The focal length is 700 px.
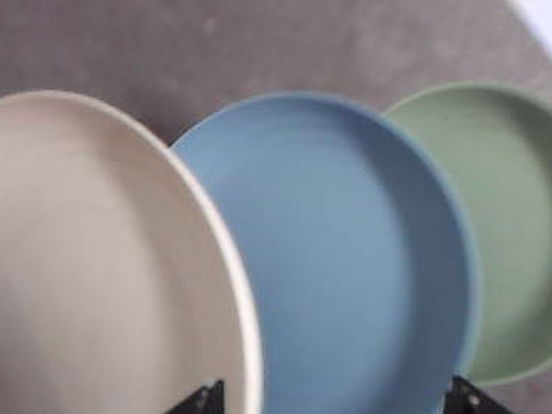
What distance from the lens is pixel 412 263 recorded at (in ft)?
1.113

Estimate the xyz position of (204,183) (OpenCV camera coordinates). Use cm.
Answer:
(-3.9, -1.3, 39.4)

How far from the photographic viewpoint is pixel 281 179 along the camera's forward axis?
1.246 ft

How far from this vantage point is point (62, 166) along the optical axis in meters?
0.294

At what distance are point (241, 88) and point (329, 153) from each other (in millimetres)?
252

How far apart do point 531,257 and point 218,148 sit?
21.1 centimetres

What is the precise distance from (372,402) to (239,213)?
12.6 cm

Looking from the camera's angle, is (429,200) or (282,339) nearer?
(429,200)

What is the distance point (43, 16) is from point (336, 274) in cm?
32.7

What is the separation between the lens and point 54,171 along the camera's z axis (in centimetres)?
29.6

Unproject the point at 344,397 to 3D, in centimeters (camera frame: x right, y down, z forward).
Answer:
(3.4, 9.6, 34.4)

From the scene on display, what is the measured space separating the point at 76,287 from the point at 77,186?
0.041m

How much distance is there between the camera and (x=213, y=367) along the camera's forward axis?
24.4cm

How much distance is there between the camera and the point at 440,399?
30.3 cm

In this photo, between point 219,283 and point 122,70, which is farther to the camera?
point 122,70

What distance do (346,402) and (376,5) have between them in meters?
0.583

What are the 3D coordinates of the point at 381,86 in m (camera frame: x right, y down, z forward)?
(0.107, -0.122, 0.713)

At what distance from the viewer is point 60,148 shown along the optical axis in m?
0.291

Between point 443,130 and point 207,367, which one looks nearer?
point 207,367

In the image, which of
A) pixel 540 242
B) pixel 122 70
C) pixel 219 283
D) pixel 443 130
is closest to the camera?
pixel 219 283

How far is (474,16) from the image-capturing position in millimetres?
935

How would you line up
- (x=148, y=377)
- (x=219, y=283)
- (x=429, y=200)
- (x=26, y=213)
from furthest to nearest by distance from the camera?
1. (x=429, y=200)
2. (x=26, y=213)
3. (x=148, y=377)
4. (x=219, y=283)

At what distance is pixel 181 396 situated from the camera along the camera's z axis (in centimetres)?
26.2
